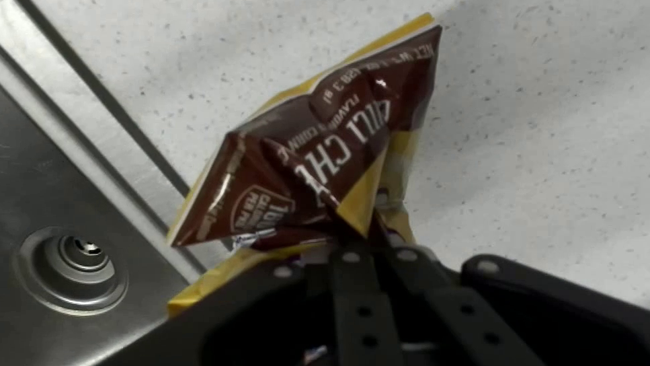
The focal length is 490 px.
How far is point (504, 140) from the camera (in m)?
0.287
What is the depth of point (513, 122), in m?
0.281
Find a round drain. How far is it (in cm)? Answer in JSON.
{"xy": [70, 276], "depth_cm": 54.9}
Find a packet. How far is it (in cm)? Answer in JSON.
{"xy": [306, 169], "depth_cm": 13.1}
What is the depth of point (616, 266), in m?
0.330
